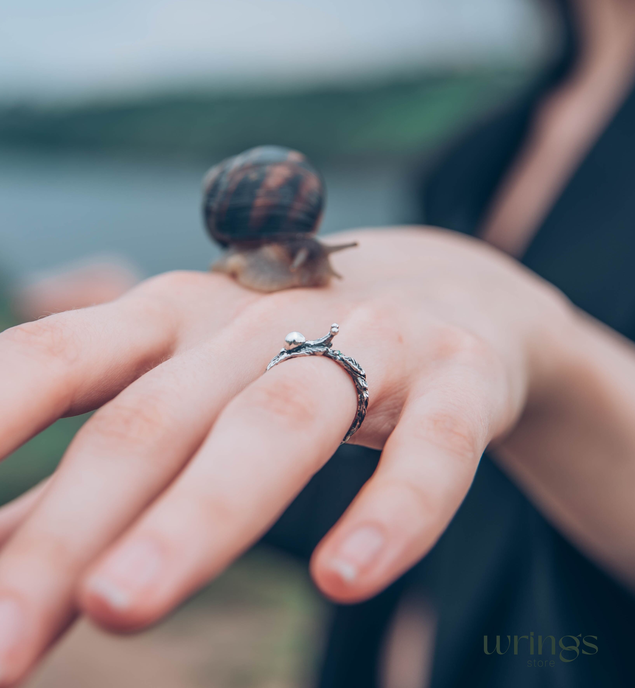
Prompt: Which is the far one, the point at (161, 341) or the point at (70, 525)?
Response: Farther: the point at (161, 341)

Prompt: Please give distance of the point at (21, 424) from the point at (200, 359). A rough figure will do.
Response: Looks like 3 centimeters.

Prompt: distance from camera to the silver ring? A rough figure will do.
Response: It's roughly 12 centimeters from the lens.

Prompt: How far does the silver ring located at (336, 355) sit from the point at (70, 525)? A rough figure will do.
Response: Straight line: 5 centimeters.

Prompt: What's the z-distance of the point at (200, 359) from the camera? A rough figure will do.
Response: Maybe 12 centimeters.

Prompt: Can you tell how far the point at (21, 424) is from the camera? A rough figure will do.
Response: Maybe 11 centimeters.

